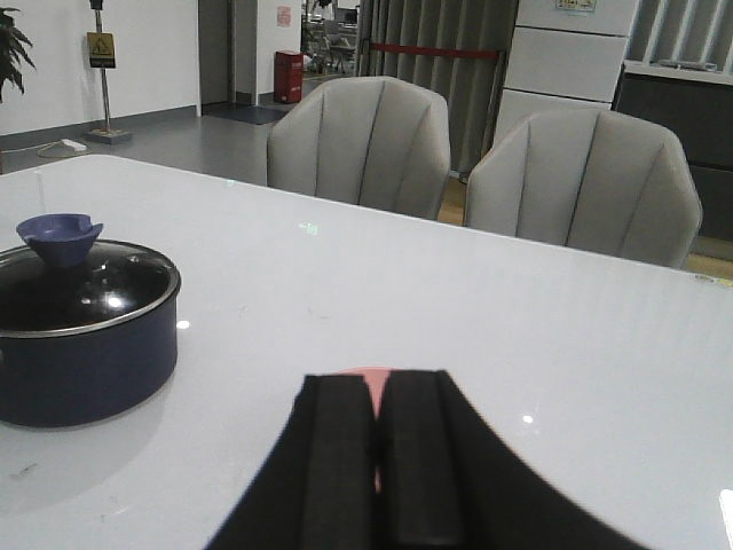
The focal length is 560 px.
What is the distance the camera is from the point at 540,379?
56.3 cm

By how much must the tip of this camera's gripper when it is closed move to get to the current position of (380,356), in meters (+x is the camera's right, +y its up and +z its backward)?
(0.015, -0.065, -0.456)

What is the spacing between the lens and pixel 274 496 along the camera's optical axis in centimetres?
7.7

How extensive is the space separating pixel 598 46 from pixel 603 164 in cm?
177.9

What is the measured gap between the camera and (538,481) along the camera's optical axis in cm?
7.8

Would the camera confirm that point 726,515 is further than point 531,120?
No

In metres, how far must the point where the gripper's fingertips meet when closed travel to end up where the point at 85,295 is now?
0.387

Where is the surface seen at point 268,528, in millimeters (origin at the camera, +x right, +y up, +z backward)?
(-12, -33, -70)

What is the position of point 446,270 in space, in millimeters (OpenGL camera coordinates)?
(116, -13, -787)

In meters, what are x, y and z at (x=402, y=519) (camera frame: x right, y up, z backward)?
(0.005, -0.033, -0.072)

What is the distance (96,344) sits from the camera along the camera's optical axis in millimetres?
414

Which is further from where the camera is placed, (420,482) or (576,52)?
(576,52)

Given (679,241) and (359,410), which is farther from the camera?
(679,241)

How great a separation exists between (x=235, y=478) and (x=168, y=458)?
54 mm

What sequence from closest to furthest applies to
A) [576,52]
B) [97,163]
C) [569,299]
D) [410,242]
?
[569,299], [410,242], [97,163], [576,52]

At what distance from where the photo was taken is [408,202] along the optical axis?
4.537ft

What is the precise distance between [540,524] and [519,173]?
4.205 feet

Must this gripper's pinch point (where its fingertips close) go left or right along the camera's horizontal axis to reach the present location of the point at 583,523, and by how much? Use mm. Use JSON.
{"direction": "right", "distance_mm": 24}

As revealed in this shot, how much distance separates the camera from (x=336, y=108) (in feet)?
4.748

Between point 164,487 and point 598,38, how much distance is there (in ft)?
9.537

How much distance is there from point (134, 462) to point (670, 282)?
2.426 feet

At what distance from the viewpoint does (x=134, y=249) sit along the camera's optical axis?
1.714 feet

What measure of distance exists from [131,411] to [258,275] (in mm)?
280

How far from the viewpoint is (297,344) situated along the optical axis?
1.895 feet

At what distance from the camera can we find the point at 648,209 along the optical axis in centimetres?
118.9

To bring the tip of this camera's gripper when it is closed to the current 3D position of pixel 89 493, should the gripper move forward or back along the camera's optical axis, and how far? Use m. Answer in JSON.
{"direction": "forward", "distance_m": 0.270}

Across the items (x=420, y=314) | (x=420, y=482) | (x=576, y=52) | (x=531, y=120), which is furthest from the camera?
(x=576, y=52)
